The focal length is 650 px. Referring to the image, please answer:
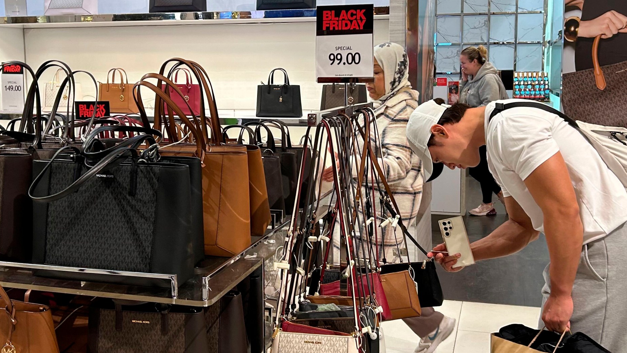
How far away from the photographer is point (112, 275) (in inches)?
57.5

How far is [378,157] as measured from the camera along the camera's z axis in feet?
9.83

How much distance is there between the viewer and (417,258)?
4.40 meters

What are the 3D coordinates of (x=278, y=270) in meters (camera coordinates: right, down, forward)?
(-0.12, 0.31, 2.16)

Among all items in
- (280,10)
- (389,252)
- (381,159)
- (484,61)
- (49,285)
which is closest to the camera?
(49,285)

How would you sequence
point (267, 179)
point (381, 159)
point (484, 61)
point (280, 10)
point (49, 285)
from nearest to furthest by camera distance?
point (49, 285) → point (267, 179) → point (381, 159) → point (280, 10) → point (484, 61)

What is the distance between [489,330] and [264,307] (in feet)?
8.64

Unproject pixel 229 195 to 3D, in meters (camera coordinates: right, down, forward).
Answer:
(-0.21, 0.05, 1.63)

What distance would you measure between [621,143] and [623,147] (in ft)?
0.06

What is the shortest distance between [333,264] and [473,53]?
521 centimetres

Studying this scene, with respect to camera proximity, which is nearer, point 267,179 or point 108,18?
point 267,179

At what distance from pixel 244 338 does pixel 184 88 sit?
2774 mm

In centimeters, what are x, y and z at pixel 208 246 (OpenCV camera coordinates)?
(-27, 18, 166)

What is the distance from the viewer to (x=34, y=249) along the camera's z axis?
5.08 feet

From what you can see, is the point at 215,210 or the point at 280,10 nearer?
the point at 215,210

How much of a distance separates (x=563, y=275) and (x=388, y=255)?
1.53 metres

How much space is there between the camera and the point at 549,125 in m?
1.98

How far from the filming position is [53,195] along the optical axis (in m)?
1.43

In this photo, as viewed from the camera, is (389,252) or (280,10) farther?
(280,10)

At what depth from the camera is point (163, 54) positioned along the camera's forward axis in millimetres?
4988

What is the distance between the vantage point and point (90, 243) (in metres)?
1.49

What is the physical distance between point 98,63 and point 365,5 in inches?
128

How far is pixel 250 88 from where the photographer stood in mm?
4844
